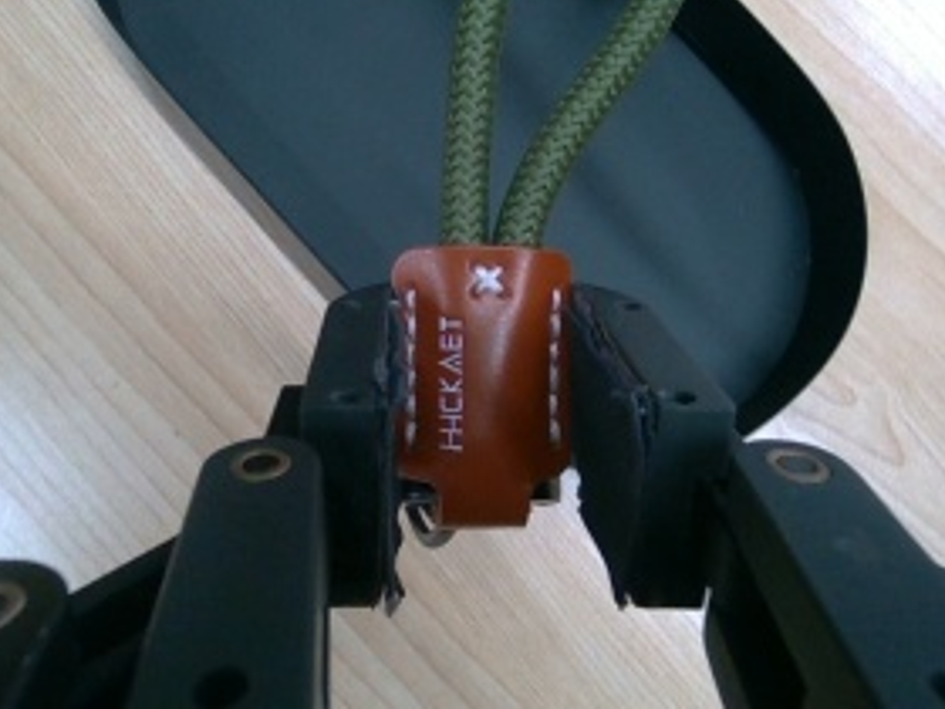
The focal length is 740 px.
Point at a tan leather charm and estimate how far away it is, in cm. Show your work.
Position in the image: (484, 423)
Edges: (480, 248), (480, 524)
Apparent size = 524 - 248 = 276 px
Actual size: about 3.7 cm
Distance = focal length * actual size / apparent size = 740 * 3.7 / 276 = 9.9 cm
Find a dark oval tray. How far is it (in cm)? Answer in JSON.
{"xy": [281, 1], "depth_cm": 26.2}
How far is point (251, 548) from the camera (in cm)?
6.0
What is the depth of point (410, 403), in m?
0.10
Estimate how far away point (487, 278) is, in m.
0.10
